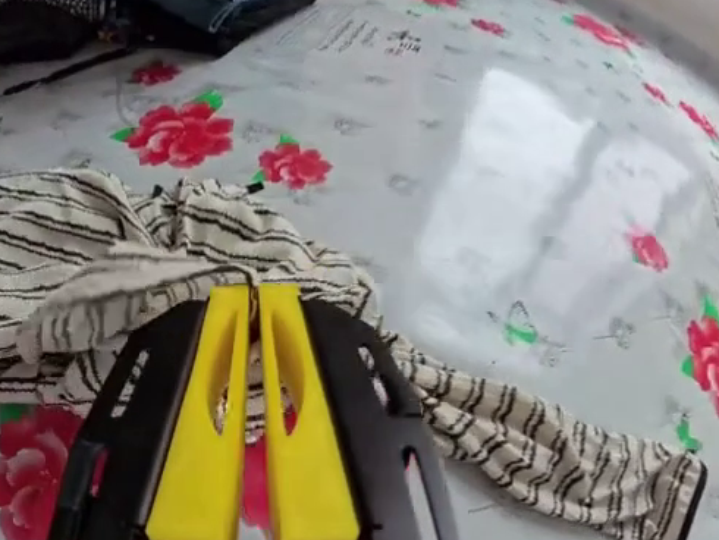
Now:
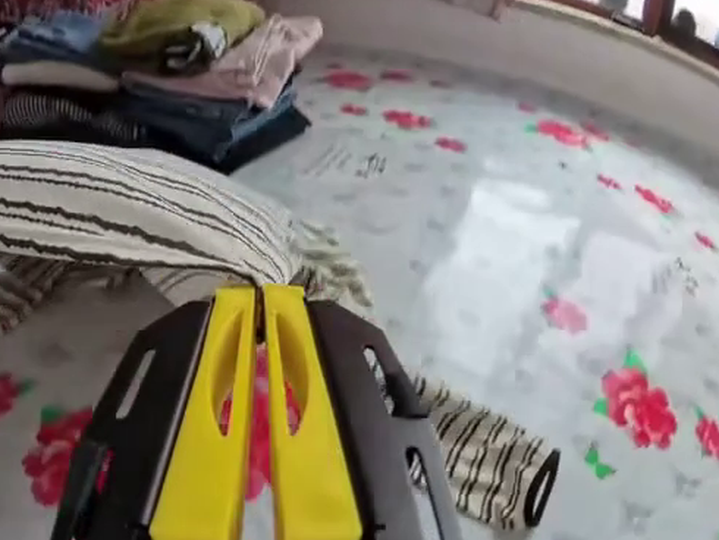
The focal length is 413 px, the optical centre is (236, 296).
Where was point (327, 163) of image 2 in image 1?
[349, 38]
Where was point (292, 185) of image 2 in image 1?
[308, 64]
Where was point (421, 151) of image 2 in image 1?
[458, 32]
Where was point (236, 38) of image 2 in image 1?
out of view
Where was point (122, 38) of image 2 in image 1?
out of view
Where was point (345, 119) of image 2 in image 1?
out of view
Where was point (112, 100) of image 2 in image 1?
out of view
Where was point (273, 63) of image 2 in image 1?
out of view
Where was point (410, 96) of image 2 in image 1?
out of view
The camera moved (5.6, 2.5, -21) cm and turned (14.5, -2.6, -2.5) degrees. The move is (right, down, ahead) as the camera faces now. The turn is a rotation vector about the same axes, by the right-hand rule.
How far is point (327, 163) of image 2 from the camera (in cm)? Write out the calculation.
Same point in image 1: (349, 38)
Lens distortion: too large to triangulate
Depth by eye ≈ 110.8 cm
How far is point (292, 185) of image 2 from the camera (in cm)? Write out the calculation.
Same point in image 1: (308, 64)
Lens distortion: too large to triangulate
Depth by eye ≈ 103.1 cm
